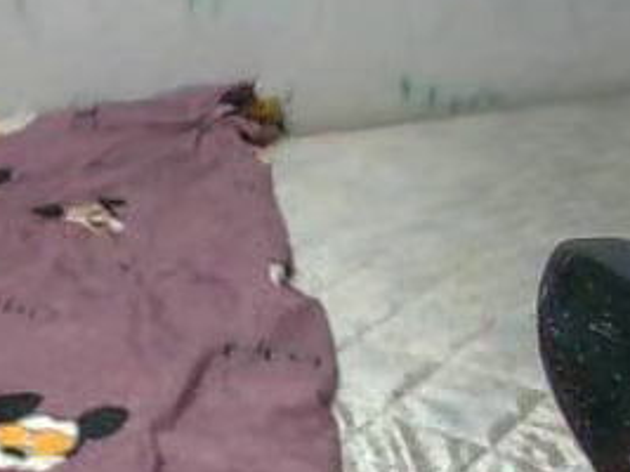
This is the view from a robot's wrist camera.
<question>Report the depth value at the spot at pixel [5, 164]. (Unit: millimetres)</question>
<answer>Depth: 1322 mm.</answer>
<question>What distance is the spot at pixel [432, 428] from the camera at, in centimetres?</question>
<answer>Roughly 76.8 cm.</answer>
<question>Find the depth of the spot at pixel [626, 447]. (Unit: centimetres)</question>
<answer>It's roughly 9.2 cm from the lens.</answer>
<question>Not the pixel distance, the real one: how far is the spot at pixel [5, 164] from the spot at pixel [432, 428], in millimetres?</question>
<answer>Looks like 804 mm.</answer>
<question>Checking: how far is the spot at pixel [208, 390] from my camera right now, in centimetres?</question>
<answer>About 80.5 cm.</answer>
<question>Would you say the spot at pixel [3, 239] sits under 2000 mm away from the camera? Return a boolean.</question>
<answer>true</answer>
